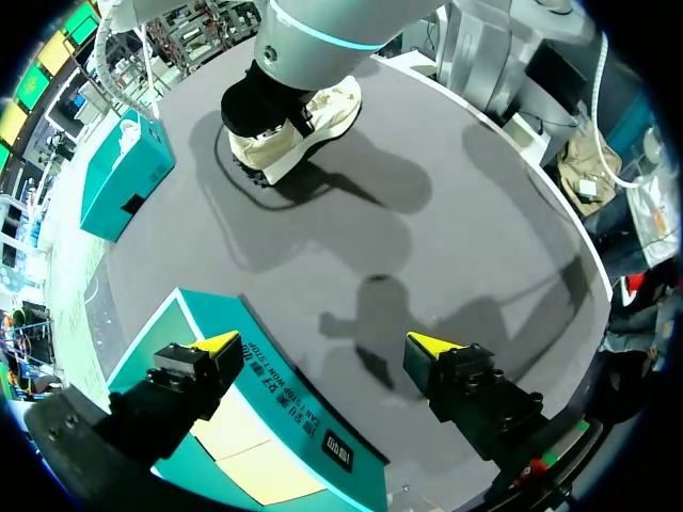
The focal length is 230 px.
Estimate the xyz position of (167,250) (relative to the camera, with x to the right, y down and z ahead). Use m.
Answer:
(-0.347, -0.011, 0.376)

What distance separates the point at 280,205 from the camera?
1.190ft

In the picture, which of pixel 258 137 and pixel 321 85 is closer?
pixel 321 85

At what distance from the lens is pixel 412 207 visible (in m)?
0.334

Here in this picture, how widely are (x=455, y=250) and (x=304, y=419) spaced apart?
1.026ft

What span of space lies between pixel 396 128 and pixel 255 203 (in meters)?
0.300

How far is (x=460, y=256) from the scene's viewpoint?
307mm

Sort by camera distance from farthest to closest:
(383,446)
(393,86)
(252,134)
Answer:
(393,86) → (383,446) → (252,134)

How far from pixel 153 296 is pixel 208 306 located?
0.864 ft

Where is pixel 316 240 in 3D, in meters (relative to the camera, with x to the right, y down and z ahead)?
(-0.027, -0.023, 0.340)

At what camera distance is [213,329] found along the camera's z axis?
0.692 ft

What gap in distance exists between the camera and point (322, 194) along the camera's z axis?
0.357m

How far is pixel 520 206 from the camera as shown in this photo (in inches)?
12.25

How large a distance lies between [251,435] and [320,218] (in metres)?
0.385

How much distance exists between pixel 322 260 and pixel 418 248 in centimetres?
14.4

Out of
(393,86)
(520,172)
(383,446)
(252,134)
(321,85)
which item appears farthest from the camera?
(393,86)

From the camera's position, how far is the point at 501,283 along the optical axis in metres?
0.288

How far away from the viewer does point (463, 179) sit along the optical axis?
13.22 inches

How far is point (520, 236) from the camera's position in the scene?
29.9 cm

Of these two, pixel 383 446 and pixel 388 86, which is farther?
pixel 388 86

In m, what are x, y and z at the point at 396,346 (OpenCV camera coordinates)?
(0.087, 0.127, 0.290)

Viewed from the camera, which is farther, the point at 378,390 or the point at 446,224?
the point at 446,224

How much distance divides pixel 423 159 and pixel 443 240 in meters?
0.152
